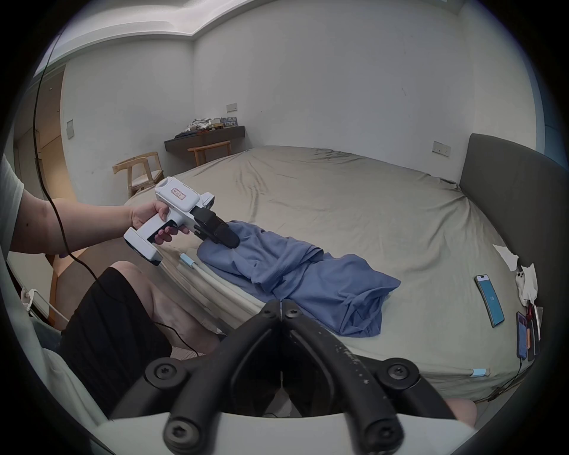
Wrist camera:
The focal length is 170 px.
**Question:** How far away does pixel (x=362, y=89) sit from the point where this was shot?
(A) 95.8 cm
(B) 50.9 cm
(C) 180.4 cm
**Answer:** A

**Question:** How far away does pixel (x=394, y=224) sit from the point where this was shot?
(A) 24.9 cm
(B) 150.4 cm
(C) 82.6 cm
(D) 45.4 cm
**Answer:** D

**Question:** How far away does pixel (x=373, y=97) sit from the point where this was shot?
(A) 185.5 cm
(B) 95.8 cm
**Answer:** B

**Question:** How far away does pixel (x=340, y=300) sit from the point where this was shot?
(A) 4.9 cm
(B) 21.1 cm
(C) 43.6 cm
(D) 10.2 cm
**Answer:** B

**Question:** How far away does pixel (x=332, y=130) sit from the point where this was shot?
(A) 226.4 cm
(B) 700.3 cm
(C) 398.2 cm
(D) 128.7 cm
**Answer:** D

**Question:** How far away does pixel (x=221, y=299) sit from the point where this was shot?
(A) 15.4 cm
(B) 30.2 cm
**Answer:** B

